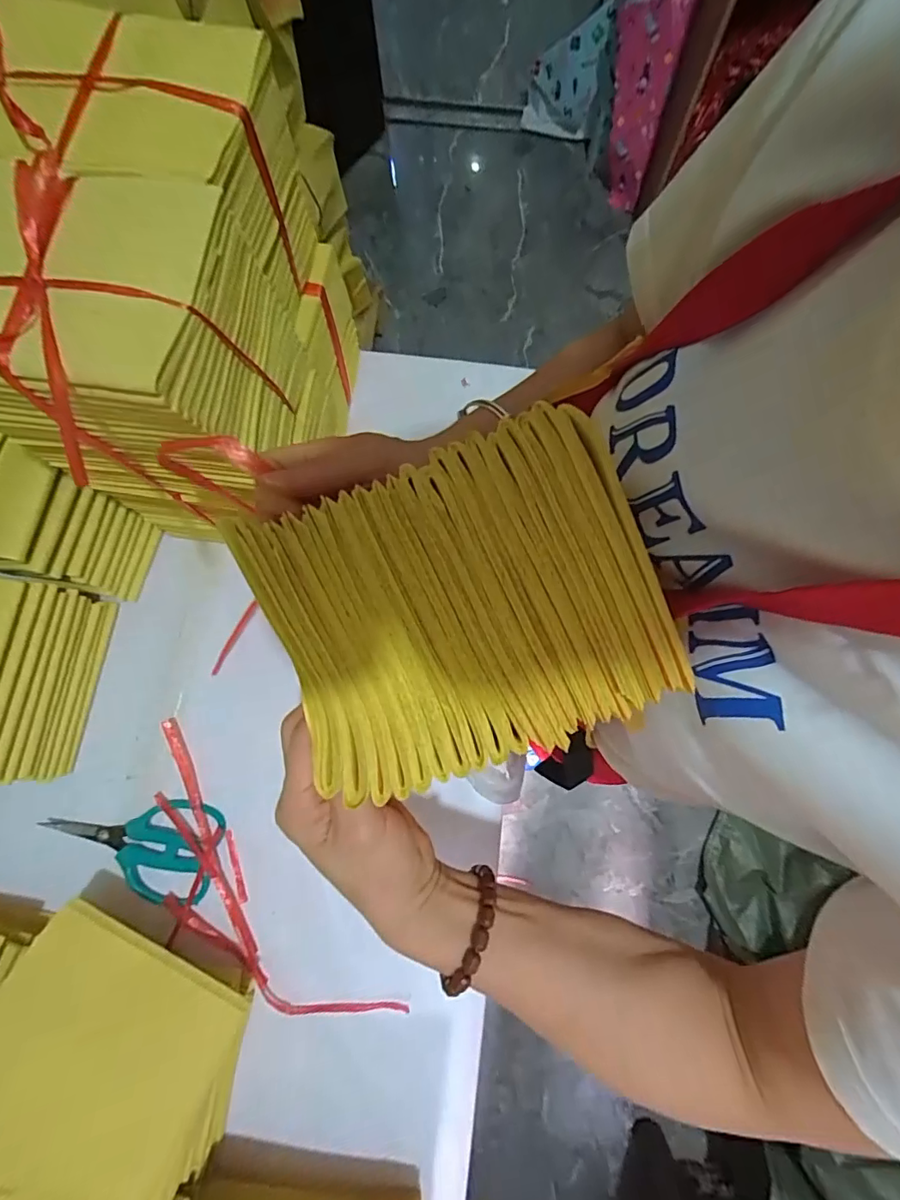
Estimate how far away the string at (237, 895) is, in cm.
41.1
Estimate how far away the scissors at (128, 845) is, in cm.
42.5
